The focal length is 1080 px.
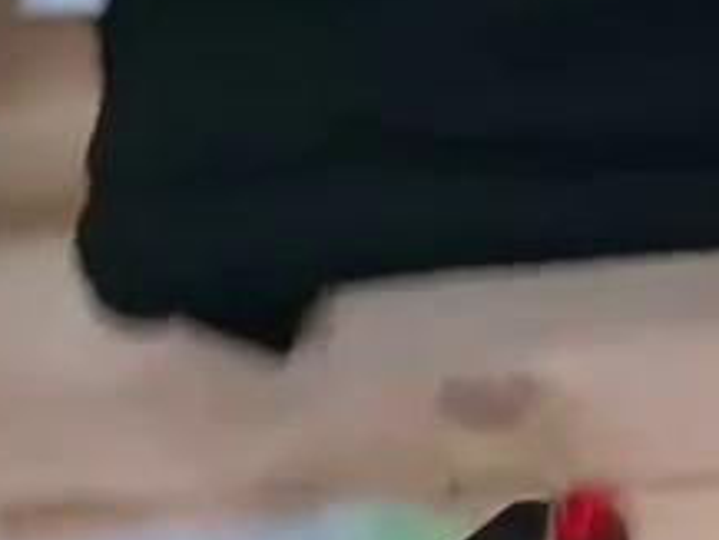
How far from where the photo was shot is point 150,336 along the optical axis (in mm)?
376

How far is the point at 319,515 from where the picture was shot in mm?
351

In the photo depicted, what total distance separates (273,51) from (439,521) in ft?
0.48

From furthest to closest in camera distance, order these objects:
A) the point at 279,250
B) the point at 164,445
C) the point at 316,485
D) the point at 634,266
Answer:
the point at 164,445 → the point at 316,485 → the point at 279,250 → the point at 634,266

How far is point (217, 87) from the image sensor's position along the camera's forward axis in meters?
0.33

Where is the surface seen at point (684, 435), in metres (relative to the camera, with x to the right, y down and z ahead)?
(0.090, 0.046, 0.288)

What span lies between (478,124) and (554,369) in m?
0.07

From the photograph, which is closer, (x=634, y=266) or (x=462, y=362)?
(x=634, y=266)

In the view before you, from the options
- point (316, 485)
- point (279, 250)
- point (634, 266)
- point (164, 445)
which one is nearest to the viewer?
point (634, 266)

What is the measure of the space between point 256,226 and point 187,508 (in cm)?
11.1

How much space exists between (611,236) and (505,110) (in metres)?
0.04

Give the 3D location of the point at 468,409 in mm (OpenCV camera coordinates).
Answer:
(33, 41, 321)

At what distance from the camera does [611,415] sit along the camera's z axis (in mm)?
298

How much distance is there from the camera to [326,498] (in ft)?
1.15

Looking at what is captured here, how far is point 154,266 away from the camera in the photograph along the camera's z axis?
1.092ft

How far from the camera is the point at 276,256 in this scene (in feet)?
1.05

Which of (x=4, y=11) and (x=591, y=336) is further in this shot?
(x=4, y=11)

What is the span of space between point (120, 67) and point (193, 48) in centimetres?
2.7

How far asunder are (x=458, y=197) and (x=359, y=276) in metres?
0.04

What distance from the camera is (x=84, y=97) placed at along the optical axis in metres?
0.38

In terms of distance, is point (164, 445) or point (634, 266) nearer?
point (634, 266)

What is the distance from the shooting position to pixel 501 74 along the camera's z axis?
0.29m

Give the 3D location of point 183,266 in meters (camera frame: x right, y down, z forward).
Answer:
(-0.048, 0.000, 0.330)
